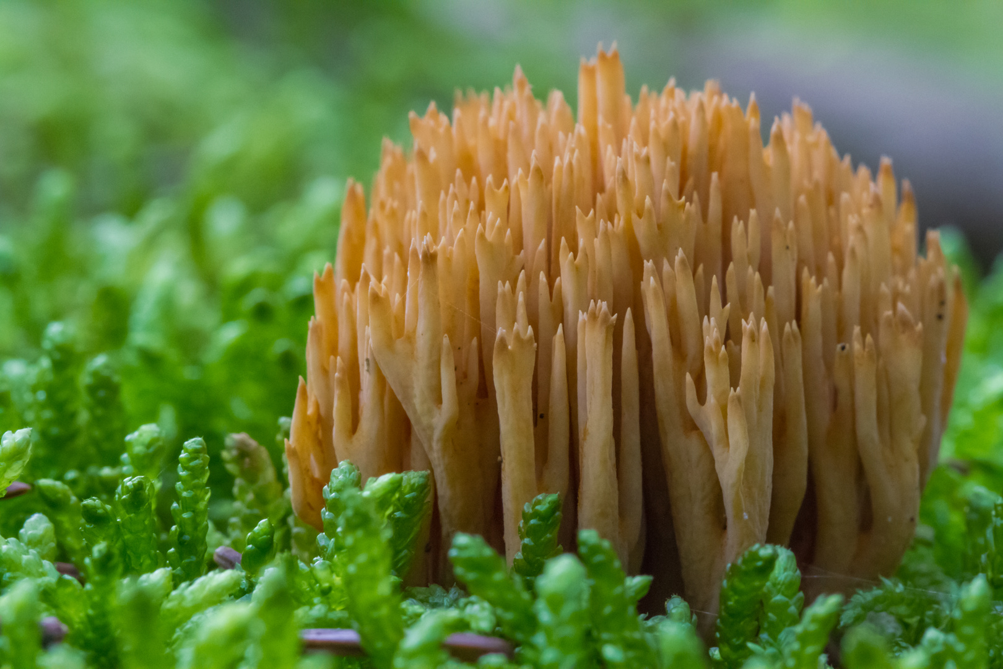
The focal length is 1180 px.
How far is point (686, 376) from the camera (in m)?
0.135
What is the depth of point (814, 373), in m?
0.145
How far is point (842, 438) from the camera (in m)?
0.146
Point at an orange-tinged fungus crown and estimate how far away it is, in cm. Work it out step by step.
Location: (637, 330)
Endpoints: (316, 295), (953, 370)
Apparent size = √((953 − 316)² + (370 − 295)²) = 641 px
Real size ≈ 7.8 cm
Distance = focal length × real size / apparent size = 1180 × 7.8 / 641 = 14.4 cm
